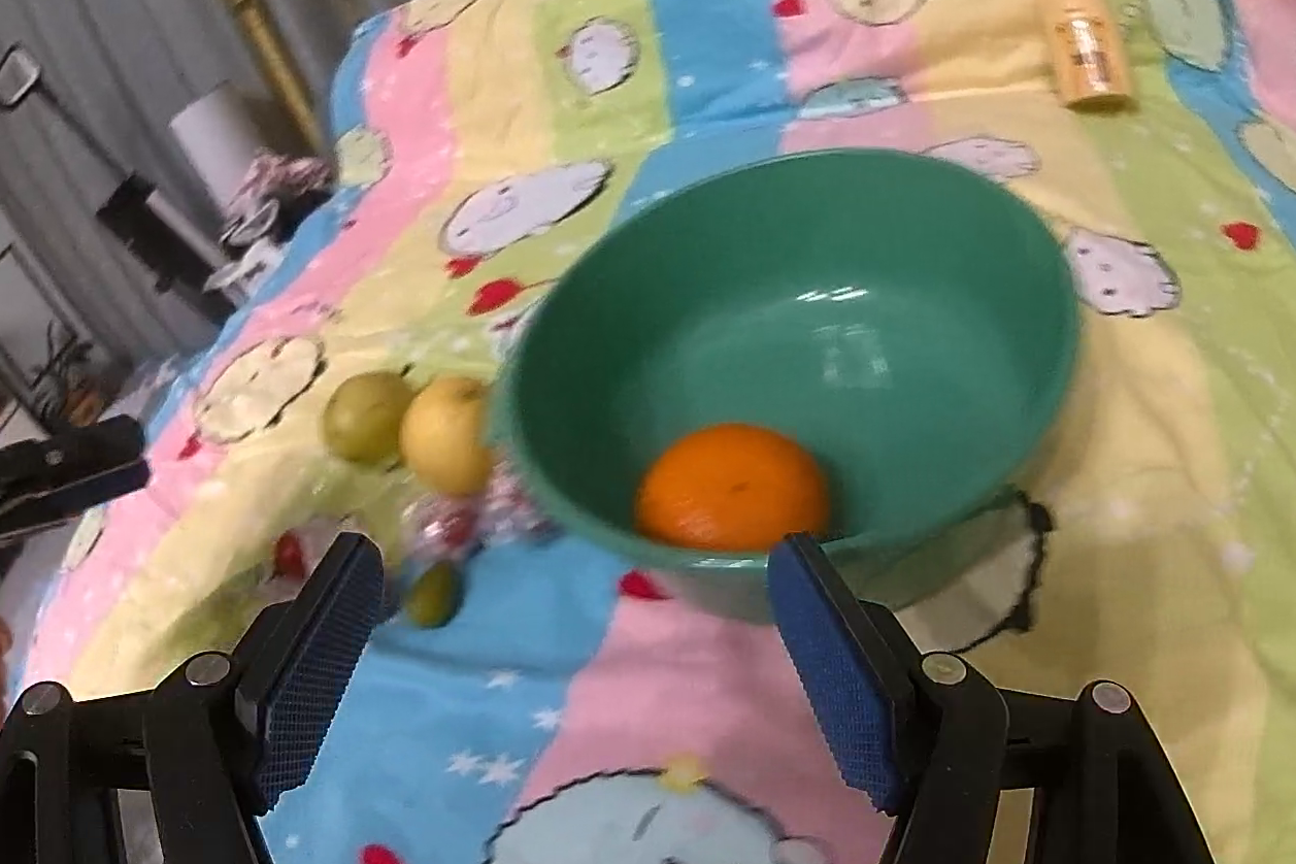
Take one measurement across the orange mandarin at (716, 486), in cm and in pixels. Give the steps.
Actual span ≈ 6.2 cm
Opposite edges: (640, 484), (827, 490)
Apparent span = √((827 - 640)² + (490 - 484)²) = 187 px
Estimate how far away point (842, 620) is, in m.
0.083
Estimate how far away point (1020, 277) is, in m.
0.193
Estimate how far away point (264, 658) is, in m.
0.072
